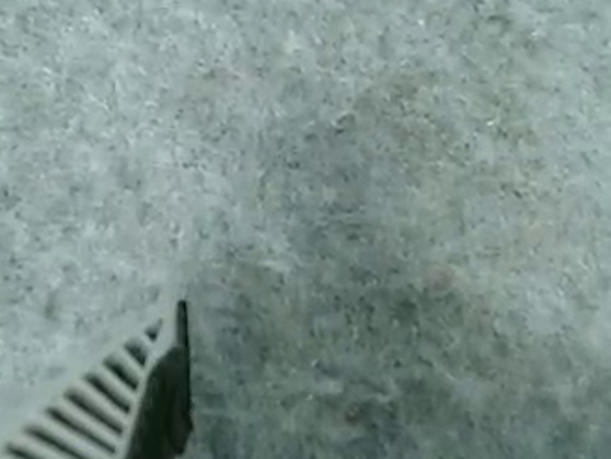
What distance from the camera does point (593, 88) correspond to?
21.8 centimetres

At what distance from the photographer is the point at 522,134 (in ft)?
0.677

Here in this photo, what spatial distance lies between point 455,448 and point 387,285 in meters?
0.036

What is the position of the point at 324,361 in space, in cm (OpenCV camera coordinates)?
(0.4, 2.7, 17.3)

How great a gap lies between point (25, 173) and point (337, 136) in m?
0.069

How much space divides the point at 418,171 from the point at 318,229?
2.9cm

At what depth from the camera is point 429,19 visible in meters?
0.210

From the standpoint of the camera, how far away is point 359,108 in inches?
7.69

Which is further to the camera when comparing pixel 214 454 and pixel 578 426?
pixel 578 426

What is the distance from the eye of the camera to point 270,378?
169 mm

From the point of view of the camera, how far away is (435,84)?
20.4cm

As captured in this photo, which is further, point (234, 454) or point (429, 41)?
point (429, 41)

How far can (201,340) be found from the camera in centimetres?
16.7

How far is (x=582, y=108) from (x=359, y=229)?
7.2 centimetres

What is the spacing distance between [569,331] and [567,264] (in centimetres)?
1.6

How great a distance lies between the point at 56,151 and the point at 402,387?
87mm

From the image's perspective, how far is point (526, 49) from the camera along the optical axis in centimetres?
21.6

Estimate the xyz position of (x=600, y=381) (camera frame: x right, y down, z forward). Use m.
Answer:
(0.065, 0.033, 0.190)

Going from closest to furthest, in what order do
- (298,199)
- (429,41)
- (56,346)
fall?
(56,346)
(298,199)
(429,41)

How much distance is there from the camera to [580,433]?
7.24 inches

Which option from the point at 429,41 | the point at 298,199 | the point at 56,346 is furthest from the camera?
the point at 429,41

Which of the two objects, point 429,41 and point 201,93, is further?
point 429,41

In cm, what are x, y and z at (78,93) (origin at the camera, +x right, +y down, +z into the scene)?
(-4.9, -2.9, 17.7)
